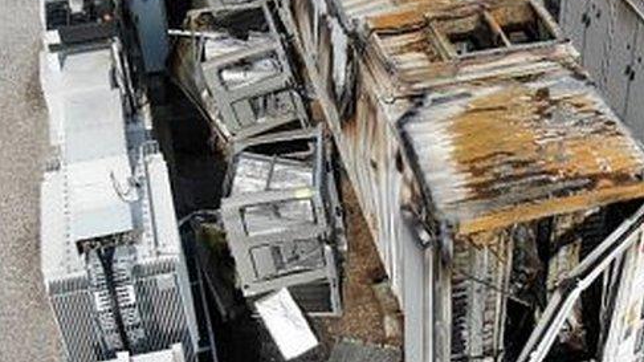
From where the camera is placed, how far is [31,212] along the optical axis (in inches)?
633

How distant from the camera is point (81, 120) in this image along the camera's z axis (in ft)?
40.7

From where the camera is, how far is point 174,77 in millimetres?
17492

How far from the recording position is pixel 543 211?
10.2 m

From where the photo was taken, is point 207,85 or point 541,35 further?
point 207,85

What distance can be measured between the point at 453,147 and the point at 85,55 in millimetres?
5446

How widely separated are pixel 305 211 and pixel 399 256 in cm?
169

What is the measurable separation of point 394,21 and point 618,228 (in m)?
4.19

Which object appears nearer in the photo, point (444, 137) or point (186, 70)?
point (444, 137)

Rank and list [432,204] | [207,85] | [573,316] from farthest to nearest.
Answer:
1. [207,85]
2. [573,316]
3. [432,204]

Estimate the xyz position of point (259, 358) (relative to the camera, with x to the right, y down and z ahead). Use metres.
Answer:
(-0.80, 2.29, 13.45)

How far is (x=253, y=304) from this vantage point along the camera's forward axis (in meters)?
13.8

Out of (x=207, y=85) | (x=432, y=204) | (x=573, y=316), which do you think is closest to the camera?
(x=432, y=204)

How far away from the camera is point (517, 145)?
1094 cm

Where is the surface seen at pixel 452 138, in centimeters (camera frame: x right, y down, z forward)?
(144, -47, 1116)

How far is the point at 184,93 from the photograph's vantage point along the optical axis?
17376 millimetres

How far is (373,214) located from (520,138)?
3.22 metres

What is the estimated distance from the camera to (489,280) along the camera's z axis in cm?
1145

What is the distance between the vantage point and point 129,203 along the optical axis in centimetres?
1153

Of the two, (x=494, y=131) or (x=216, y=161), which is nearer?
(x=494, y=131)

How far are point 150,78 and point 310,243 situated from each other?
21.3ft

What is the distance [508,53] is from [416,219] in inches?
111

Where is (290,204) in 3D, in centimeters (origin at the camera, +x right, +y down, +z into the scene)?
(-40, 31, 1343)
